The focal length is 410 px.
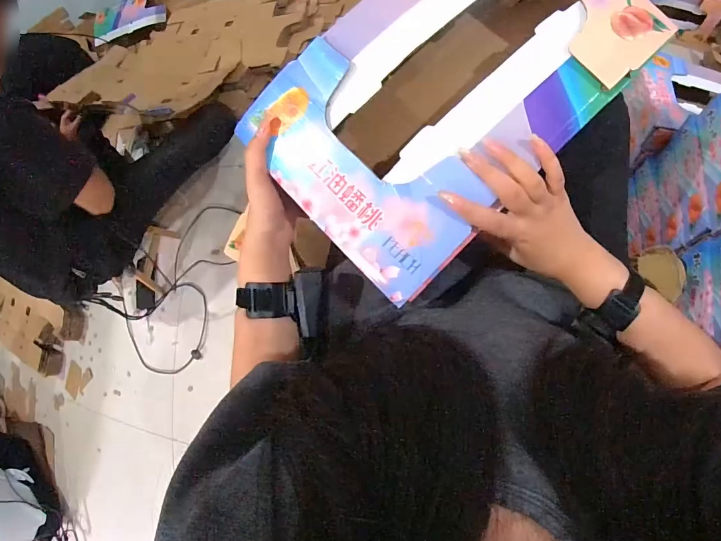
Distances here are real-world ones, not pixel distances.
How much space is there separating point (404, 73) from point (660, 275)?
1.336ft

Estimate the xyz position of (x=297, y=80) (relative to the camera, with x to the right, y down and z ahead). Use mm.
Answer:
(-70, -180, 363)

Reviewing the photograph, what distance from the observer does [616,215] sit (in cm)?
40.3

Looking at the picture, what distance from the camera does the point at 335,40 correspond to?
0.353 meters

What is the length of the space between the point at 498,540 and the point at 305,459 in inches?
4.32

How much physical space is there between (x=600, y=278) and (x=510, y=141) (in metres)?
0.154

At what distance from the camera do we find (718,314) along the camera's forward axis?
1.405 feet

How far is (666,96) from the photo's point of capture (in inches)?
25.18

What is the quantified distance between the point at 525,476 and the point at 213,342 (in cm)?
96.2

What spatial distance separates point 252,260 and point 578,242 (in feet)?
1.042

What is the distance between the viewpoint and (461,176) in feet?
1.071

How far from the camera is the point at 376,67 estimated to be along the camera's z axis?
34.6cm

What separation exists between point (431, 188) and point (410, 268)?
7.0 centimetres

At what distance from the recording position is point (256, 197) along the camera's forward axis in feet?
1.261

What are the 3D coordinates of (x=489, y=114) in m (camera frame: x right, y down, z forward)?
(0.106, -0.135, 0.320)

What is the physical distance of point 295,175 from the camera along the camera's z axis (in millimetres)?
372

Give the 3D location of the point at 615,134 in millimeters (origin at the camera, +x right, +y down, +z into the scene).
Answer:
(293, -166, 394)

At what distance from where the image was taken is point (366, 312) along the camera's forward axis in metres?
0.430
